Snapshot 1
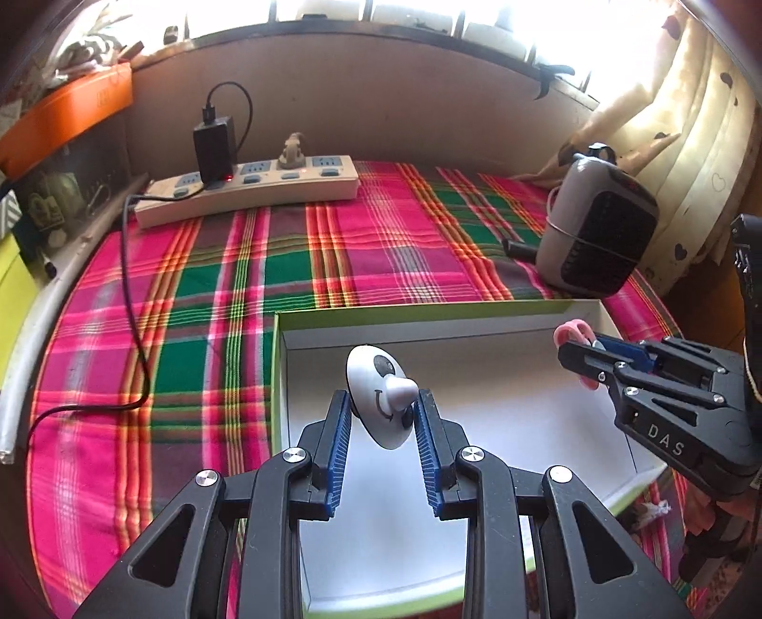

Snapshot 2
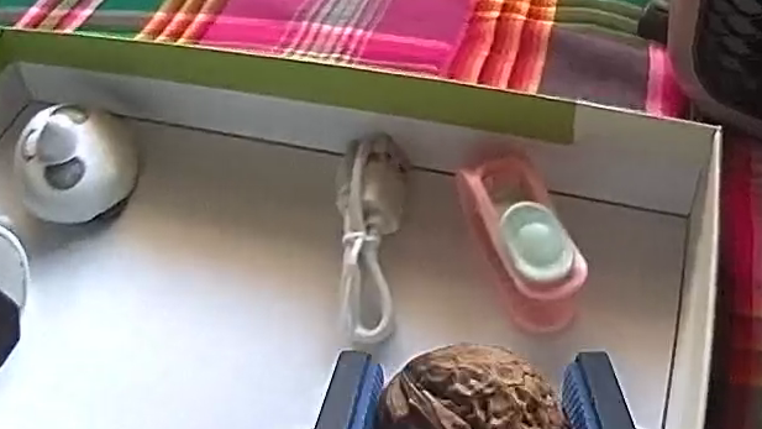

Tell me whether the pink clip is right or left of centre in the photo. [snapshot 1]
Right
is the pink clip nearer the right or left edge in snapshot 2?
Right
